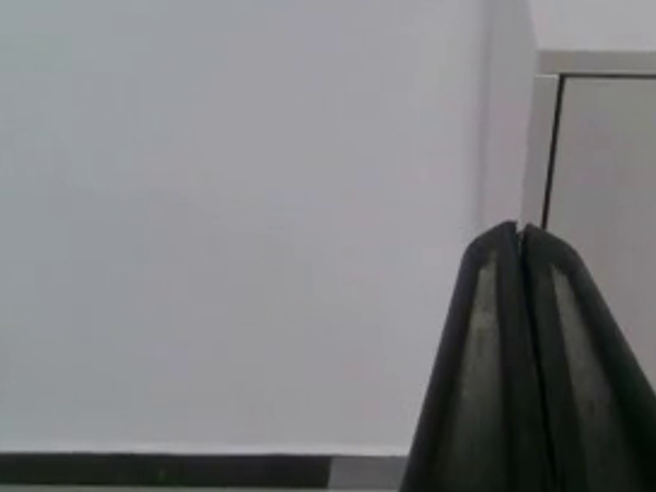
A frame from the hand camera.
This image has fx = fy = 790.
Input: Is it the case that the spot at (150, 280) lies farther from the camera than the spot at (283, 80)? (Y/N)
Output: Y
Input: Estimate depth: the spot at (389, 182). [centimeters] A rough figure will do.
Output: 59 cm
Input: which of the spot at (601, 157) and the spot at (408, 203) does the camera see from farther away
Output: The spot at (408, 203)
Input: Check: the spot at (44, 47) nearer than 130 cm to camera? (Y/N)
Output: Y
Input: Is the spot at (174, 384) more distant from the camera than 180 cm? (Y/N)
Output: N
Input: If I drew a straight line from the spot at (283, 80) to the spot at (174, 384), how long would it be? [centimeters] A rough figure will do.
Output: 35 cm
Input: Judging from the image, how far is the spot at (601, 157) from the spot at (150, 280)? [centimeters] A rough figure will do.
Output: 49 cm
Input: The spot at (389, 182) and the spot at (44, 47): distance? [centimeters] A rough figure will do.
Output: 24 cm
